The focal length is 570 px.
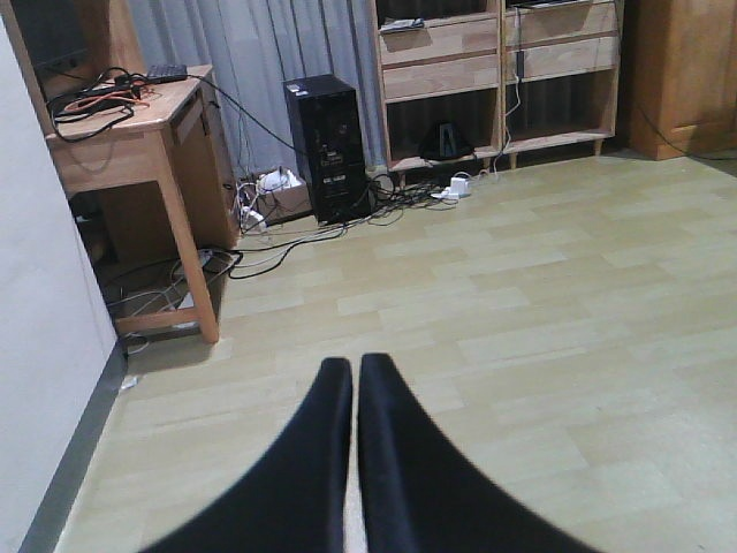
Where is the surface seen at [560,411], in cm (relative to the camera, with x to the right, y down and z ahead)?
(49.3, 38.3, 138.8)

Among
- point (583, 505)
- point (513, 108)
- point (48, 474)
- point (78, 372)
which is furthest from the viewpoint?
point (513, 108)

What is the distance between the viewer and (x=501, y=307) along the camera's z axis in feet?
6.014

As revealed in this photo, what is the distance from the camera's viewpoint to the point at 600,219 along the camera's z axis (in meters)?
2.329

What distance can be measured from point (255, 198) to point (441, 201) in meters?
0.880

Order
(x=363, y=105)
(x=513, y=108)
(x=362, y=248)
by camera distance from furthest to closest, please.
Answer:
(x=363, y=105) > (x=513, y=108) > (x=362, y=248)

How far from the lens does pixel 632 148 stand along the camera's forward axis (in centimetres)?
299.3

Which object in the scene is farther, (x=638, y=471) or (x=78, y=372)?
(x=78, y=372)

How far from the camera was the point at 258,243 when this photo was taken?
8.299ft

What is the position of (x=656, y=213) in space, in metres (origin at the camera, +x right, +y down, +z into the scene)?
(1.208, -0.161, 2.310)

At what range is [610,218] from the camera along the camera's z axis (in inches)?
91.25

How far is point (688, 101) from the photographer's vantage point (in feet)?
8.938

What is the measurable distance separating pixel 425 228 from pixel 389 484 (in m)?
2.403

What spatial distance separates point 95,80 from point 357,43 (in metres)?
1.318

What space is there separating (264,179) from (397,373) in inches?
106.60

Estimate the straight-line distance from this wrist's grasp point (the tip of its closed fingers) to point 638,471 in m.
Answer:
1.309

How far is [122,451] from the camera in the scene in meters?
1.462

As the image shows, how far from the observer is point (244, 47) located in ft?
9.648

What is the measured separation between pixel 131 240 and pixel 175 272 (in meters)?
0.294

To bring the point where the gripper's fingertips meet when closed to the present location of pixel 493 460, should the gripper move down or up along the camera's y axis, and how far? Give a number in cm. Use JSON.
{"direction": "down", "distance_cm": 43.2}

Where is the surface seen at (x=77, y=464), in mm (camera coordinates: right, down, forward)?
(-669, 507, 1380)

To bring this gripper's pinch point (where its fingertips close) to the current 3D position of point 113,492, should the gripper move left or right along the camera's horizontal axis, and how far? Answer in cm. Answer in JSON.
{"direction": "left", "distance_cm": 56.7}

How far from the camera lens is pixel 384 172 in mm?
3050

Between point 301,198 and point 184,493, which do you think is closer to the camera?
point 184,493

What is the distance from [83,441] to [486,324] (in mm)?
1154

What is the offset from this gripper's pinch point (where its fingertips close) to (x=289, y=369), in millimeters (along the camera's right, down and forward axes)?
(-196, 310, 1555)

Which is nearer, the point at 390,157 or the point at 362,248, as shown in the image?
the point at 362,248
